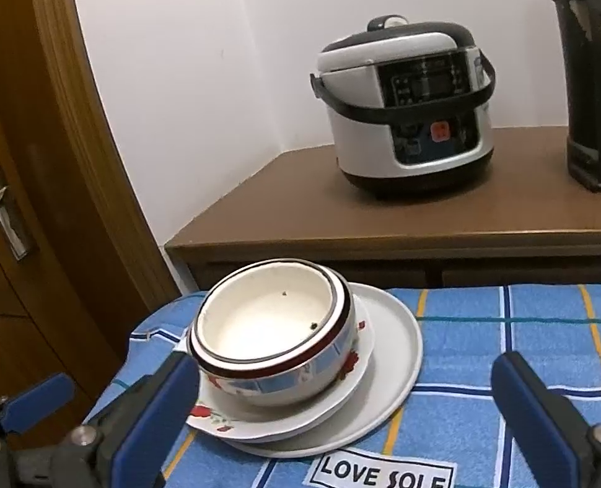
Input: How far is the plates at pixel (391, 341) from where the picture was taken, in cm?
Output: The plates at pixel (391, 341) sits about 31.3 cm away.
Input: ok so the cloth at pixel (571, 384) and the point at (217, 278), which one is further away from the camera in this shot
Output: The point at (217, 278) sits farther back.
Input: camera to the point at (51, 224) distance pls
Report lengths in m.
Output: Approximately 0.514 m.
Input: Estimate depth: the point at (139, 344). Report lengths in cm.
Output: Approximately 44.1 cm.
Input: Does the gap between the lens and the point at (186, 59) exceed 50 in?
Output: no
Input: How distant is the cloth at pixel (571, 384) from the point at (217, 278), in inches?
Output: My estimate is 17.9 in.
